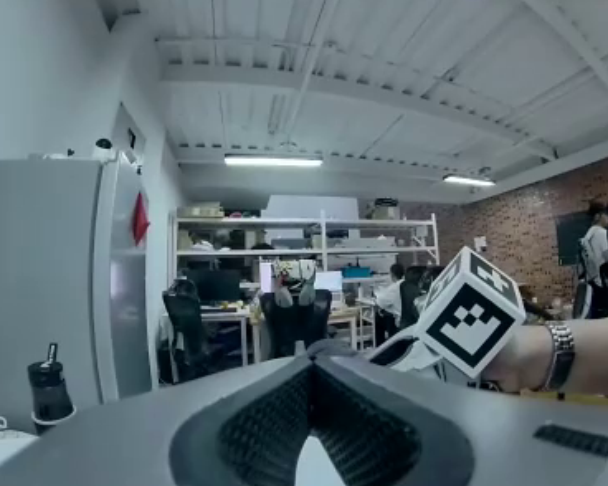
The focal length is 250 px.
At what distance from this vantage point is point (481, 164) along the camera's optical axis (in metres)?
3.638

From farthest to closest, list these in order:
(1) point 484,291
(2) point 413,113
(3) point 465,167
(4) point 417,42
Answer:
(3) point 465,167 > (2) point 413,113 > (4) point 417,42 > (1) point 484,291

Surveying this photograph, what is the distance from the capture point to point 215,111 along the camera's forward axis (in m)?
2.488

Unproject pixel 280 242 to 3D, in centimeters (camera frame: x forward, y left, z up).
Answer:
(391.5, 37.8, 1.4)

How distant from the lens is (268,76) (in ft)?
6.210

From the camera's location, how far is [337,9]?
132.2cm

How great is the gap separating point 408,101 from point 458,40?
0.800m

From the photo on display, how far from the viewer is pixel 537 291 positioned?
3227 millimetres

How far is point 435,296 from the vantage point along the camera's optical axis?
0.654ft

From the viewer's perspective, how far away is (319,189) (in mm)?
3810

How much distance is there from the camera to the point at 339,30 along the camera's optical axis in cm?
151.2

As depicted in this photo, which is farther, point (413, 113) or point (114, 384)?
point (413, 113)

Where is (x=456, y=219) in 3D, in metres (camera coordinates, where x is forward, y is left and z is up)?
(4.771, -3.239, 0.497)

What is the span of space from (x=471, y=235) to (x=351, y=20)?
4791 mm

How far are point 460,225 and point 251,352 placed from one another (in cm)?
470.6

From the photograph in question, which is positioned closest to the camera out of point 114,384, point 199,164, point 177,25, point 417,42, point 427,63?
point 114,384

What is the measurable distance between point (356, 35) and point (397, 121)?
1.384 meters

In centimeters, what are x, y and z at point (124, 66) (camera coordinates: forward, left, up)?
(110.2, 107.2, 103.8)

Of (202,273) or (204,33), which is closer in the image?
(204,33)

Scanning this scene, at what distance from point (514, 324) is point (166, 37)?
2393mm

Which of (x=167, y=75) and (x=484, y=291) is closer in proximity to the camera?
(x=484, y=291)

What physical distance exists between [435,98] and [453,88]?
0.229m

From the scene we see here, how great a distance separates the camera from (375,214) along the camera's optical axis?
12.288 feet
